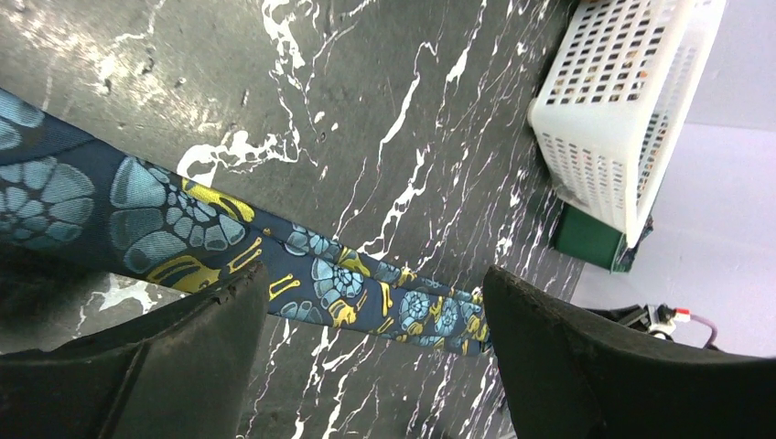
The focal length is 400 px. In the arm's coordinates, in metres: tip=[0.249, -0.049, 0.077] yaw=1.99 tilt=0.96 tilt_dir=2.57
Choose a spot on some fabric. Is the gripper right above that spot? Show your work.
Fabric: at (98, 208)
Spot straight below the gripper: (278, 228)
Error right in the picture ≈ -0.071 m
Error up in the picture ≈ 0.037 m
Picture right, in the arm's axes = (cos(yaw), sin(yaw)) = (cos(1.99), sin(1.99)) = (-0.407, 0.913)
Picture up, in the arm's axes = (-sin(yaw), cos(yaw)) = (-0.913, -0.407)
Move = error right · picture right + error up · picture up = -0.071 · (-0.407, 0.913) + 0.037 · (-0.913, -0.407) = (-0.005, -0.080) m
New position = tip + move = (0.249, -0.049) + (-0.005, -0.080) = (0.244, -0.129) m
Length of the move = √((-0.005)² + (-0.080)²) = 0.080 m
Lined up (within 0.02 m)? 0.080 ≥ 0.02, so no
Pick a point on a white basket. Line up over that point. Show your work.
White basket: at (607, 113)
Spot straight below the gripper: (278, 228)
Error right in the picture ≈ 0.266 m
Error up in the picture ≈ 0.032 m
Picture right, in the arm's axes = (cos(yaw), sin(yaw)) = (cos(1.99), sin(1.99)) = (-0.407, 0.913)
Picture up, in the arm's axes = (-sin(yaw), cos(yaw)) = (-0.913, -0.407)
Move = error right · picture right + error up · picture up = 0.266 · (-0.407, 0.913) + 0.032 · (-0.913, -0.407) = (-0.137, 0.230) m
New position = tip + move = (0.249, -0.049) + (-0.137, 0.230) = (0.112, 0.181) m
Length of the move = √((-0.137)² + 0.230²) = 0.268 m
Lined up to begin with (within 0.02 m)? 0.268 ≥ 0.02, so no
